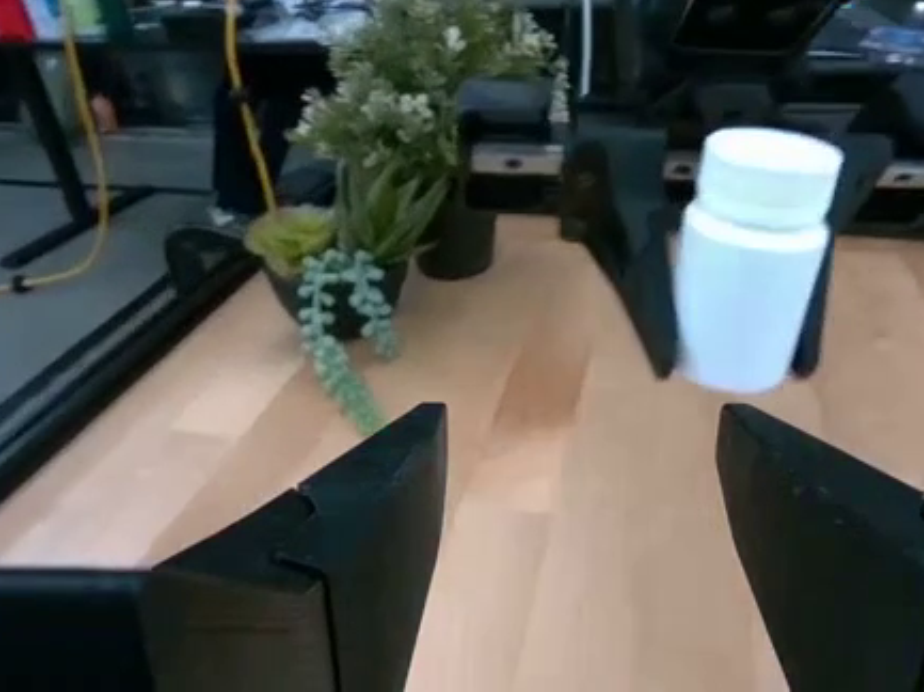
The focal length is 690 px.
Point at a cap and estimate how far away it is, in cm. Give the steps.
Pixel: (771, 169)
Endpoints: (701, 167), (833, 189)
Span in pixels = √((833 - 701)² + (189 - 167)²) = 134 px
Physical span ≈ 3.5 cm
Depth = focal length × physical span / span in pixels = 690 × 3.5 / 134 = 18.0 cm
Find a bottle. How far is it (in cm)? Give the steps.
Pixel: (756, 233)
Endpoints: (680, 248), (819, 272)
Span in pixels = √((819 - 680)² + (272 - 248)²) = 141 px
Physical span ≈ 3.9 cm
Depth = focal length × physical span / span in pixels = 690 × 3.9 / 141 = 19.1 cm
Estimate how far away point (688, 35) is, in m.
0.23
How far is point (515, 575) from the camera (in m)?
0.32
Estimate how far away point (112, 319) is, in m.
2.15
